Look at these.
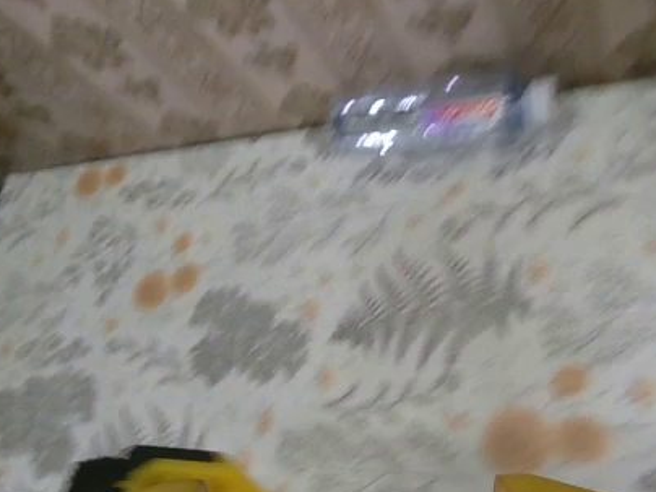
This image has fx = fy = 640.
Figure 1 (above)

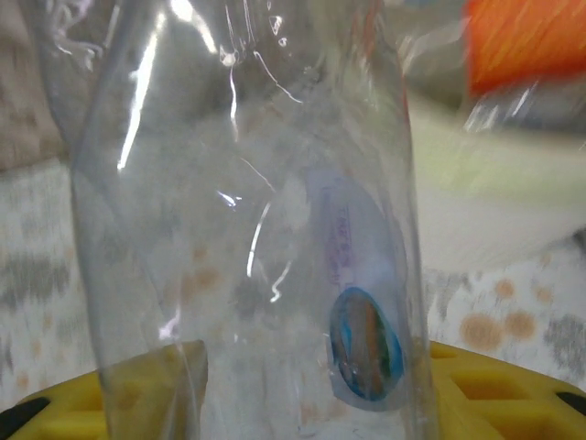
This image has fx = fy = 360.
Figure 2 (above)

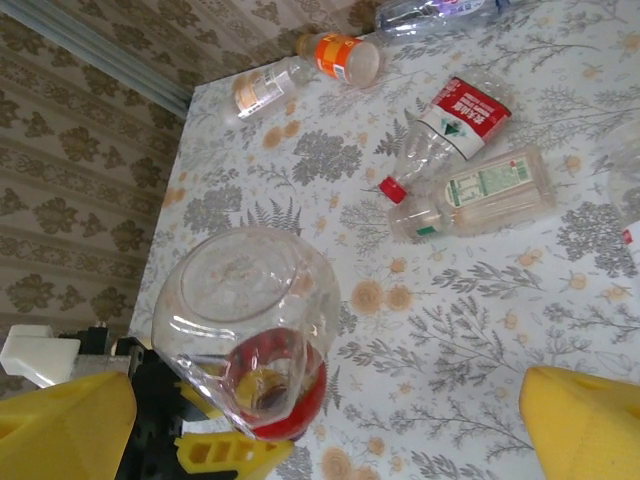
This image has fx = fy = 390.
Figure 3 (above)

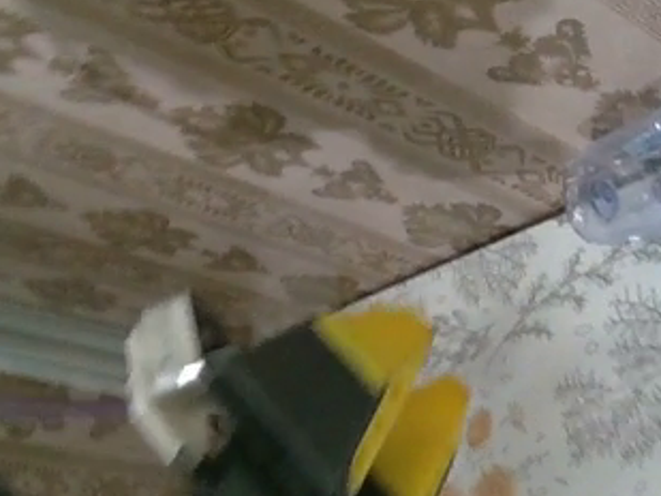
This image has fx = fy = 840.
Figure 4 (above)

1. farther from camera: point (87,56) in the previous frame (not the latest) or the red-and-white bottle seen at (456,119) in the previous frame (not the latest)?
The farther one is point (87,56) in the previous frame (not the latest).
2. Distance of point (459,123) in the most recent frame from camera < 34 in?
yes
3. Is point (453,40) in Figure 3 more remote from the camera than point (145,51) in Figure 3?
no
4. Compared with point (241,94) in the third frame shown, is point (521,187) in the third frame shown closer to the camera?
yes
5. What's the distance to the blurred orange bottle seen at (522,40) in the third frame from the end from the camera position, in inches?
I'd estimate 6.8 in.
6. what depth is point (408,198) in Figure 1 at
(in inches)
About 20.7 in.
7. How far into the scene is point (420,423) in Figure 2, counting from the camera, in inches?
2.9 in, roughly.
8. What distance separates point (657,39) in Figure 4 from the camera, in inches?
Maybe 12.3 in.
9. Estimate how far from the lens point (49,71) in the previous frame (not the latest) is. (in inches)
Estimated at 27.0 in.
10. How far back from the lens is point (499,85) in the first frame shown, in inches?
It's roughly 18.3 in from the lens.
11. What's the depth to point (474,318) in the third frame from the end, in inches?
Around 15.4 in.
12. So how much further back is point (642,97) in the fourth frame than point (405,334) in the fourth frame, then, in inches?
It's 2.2 in deeper.
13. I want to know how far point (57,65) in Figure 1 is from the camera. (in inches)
Estimated at 22.2 in.
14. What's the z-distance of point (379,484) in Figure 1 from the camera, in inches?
Point (379,484) in Figure 1 sits about 17.7 in away.
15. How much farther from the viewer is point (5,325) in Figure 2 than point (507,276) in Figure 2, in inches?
4.1 in behind.
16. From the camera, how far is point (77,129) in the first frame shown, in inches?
Estimated at 26.2 in.
